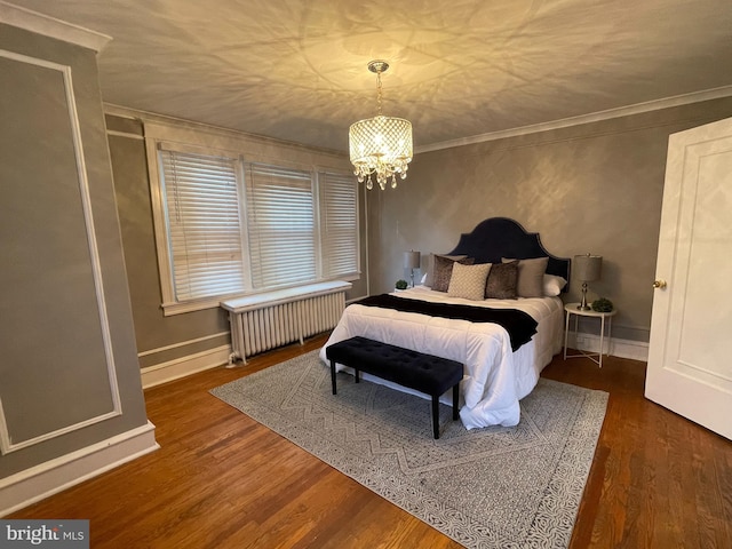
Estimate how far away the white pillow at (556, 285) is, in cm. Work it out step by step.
Opposite edges: (543, 284), (566, 284)
Real size ≈ 24.5 cm
Size in pixels = 566 − 543 = 23 px
Focal length ≈ 340 px
Depth = focal length × real size / size in pixels = 340 × 24.5 / 23 = 362.2 cm
